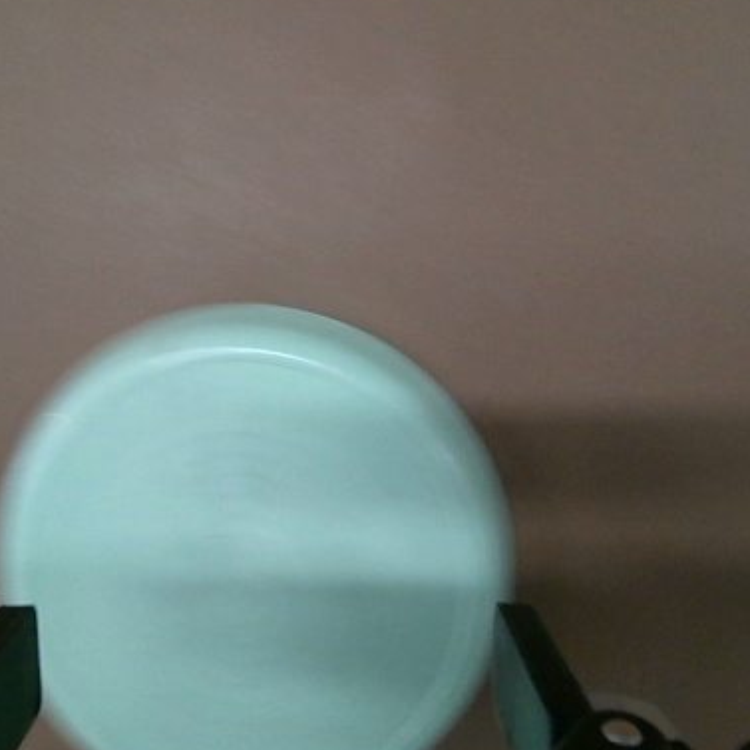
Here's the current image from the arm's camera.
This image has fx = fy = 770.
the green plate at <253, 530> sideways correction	Left 10mm.
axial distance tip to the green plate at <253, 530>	85mm.
